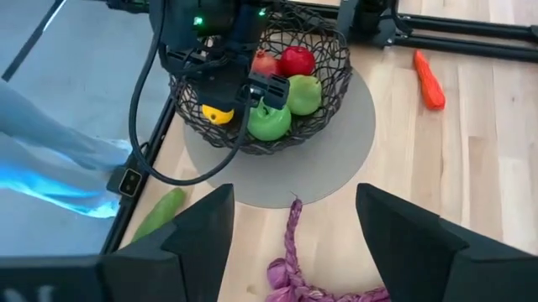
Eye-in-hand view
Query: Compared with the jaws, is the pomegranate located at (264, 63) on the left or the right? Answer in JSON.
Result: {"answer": "left"}
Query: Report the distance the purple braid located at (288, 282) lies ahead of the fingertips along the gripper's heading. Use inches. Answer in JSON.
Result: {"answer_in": 7.8}
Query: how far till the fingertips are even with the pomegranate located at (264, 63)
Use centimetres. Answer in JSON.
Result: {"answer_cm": 41.5}
